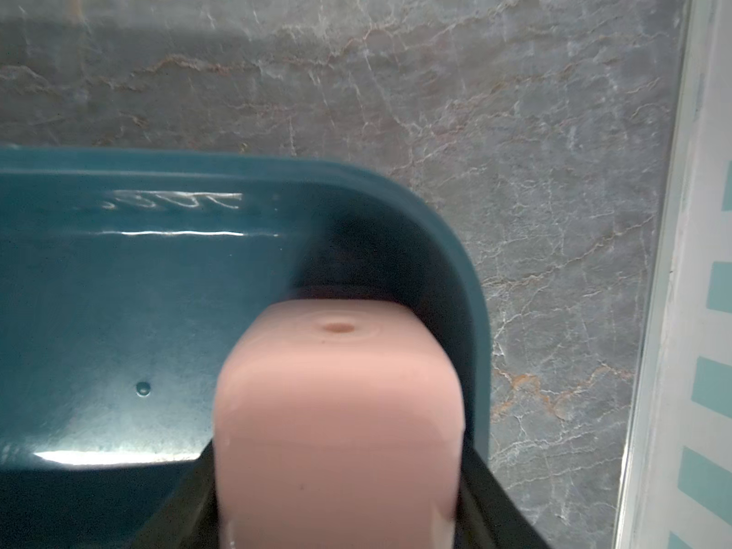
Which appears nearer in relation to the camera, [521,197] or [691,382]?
[521,197]

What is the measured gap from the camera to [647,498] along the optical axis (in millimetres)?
260

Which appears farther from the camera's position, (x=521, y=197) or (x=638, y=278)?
(x=638, y=278)

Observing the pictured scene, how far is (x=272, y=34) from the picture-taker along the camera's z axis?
0.127m

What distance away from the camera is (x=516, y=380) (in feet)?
0.572

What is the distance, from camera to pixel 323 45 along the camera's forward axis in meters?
0.132

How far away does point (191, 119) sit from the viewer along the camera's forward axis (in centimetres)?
12.3

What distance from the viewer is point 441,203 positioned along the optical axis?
0.153 m

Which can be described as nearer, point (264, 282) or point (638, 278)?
point (264, 282)

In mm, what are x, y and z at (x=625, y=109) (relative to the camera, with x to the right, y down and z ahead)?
(131, -79, 170)

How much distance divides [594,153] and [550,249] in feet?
0.165

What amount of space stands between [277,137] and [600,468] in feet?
0.798

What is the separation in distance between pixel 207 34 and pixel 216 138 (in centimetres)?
4.0

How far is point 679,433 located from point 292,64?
0.336 meters

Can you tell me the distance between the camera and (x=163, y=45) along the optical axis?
117 mm

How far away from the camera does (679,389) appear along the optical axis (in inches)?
9.63

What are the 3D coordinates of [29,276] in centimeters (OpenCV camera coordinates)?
(-14.1, 0.1, 11.3)

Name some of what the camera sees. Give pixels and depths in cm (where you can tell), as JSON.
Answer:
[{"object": "pink pencil sharpener", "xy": [337, 418]}, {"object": "dark teal storage box", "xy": [44, 294], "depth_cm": 11.5}]
